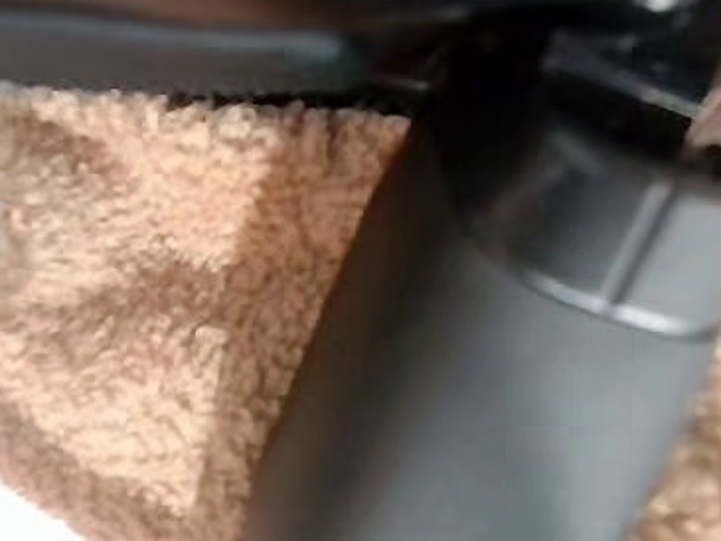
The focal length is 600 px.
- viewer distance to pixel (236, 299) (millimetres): 77
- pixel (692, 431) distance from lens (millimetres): 88
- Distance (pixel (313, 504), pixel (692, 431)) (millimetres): 55
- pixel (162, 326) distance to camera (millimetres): 78
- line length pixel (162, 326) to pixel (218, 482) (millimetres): 22
